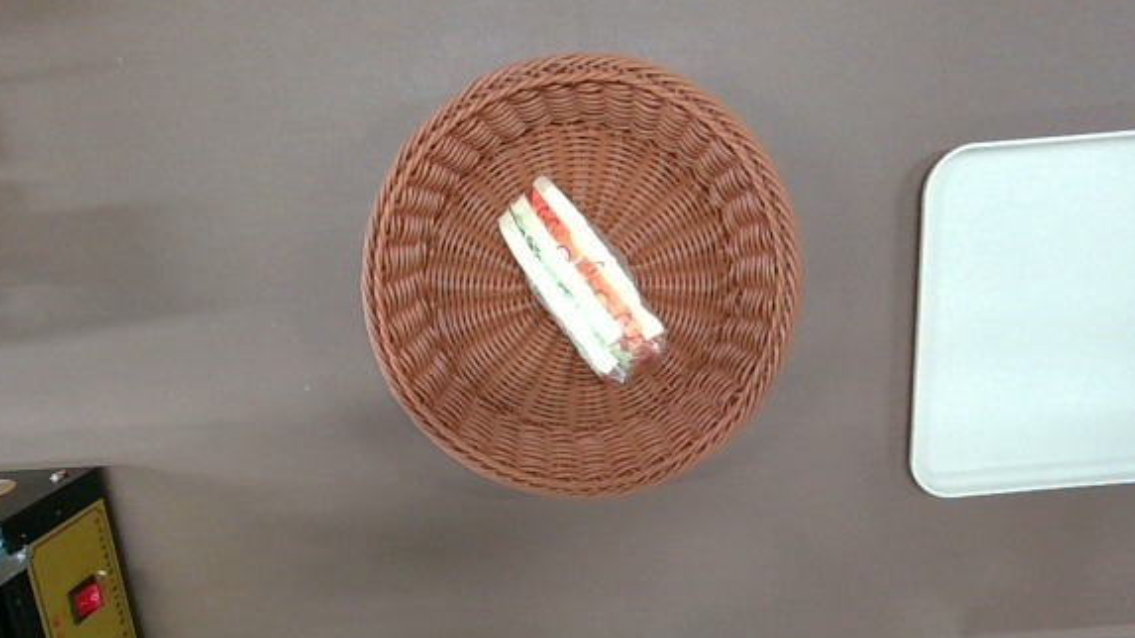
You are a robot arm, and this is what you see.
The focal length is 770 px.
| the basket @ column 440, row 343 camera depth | 567 millimetres. |
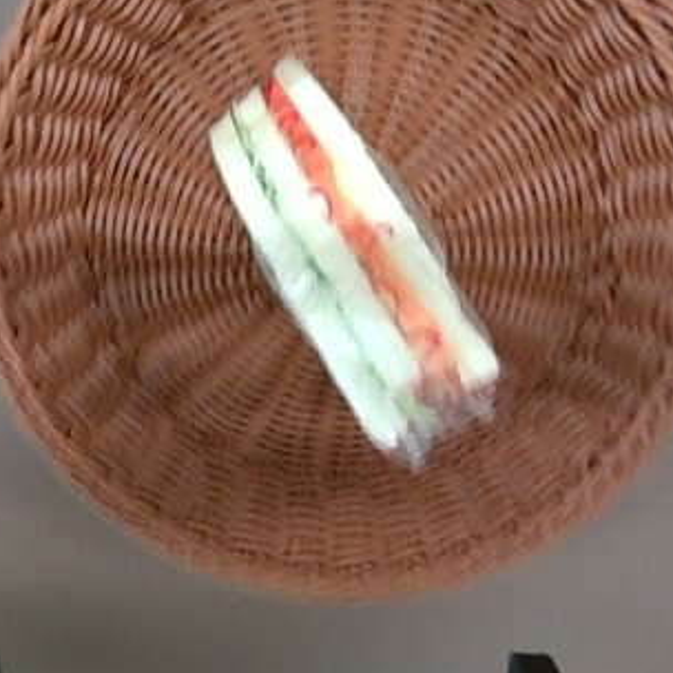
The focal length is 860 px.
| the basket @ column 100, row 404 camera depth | 371 millimetres. |
